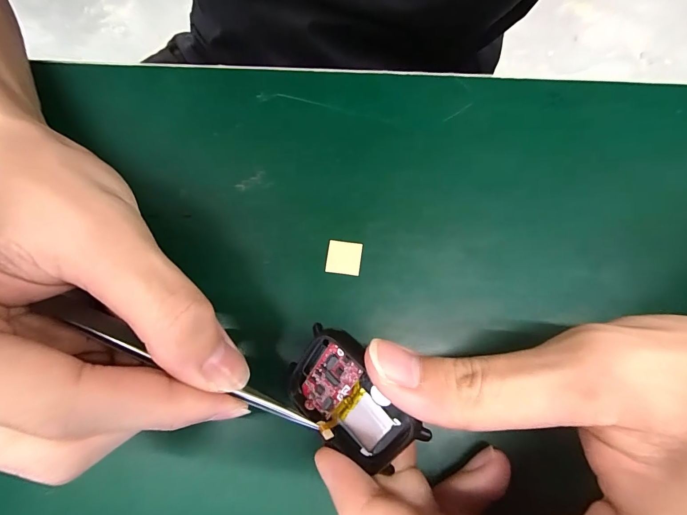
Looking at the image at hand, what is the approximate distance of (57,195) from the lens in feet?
0.326

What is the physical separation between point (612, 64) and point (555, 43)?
0.196 meters

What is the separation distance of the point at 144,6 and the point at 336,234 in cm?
159.0

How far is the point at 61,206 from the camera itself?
0.322 feet

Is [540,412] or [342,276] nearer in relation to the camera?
[540,412]

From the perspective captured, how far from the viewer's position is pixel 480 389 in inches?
3.61

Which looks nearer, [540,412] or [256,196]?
[540,412]

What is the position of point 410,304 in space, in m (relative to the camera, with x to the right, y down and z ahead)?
(0.030, 0.021, 0.149)

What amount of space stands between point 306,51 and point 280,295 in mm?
254

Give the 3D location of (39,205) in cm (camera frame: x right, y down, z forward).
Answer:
(-8.8, -1.5, 9.7)

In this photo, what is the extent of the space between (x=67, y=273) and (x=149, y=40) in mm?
1563

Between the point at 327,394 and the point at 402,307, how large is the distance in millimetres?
51

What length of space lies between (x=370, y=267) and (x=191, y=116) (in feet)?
0.420

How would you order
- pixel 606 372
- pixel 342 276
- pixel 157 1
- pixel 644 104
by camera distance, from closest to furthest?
pixel 606 372, pixel 342 276, pixel 644 104, pixel 157 1

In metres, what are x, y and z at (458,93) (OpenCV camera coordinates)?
(0.062, -0.088, 0.182)

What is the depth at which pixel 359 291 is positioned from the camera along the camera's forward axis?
5.97 inches

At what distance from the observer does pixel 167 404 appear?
99mm

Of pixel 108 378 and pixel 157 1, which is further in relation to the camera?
pixel 157 1

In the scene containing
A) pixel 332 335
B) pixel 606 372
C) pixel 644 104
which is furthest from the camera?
pixel 644 104

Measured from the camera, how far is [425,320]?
0.147 m

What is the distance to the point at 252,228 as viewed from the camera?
0.164m

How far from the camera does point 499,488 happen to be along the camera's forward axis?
0.370 feet

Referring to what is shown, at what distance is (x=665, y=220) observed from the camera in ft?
0.514
